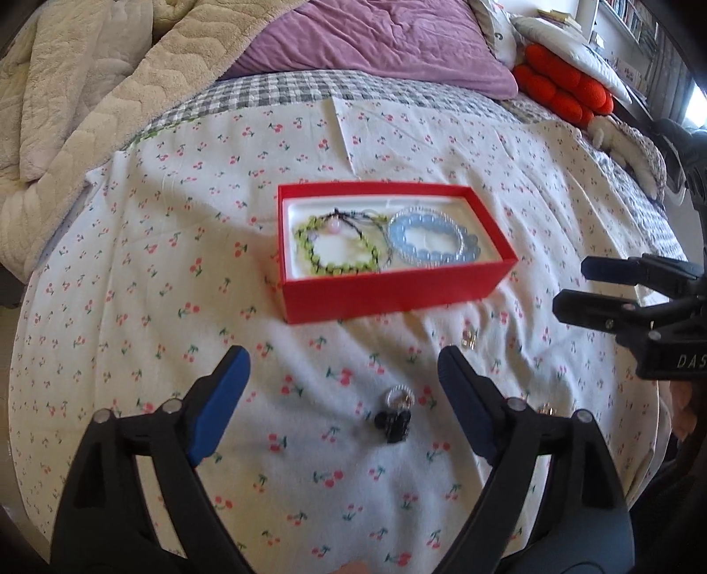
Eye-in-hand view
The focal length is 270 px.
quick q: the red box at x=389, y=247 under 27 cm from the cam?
Yes
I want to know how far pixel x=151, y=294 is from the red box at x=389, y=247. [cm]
20.2
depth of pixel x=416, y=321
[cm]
20.3
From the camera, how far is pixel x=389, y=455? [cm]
15.1
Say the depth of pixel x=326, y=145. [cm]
30.5
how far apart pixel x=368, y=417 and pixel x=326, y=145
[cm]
29.4
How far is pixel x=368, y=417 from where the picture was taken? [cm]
16.4
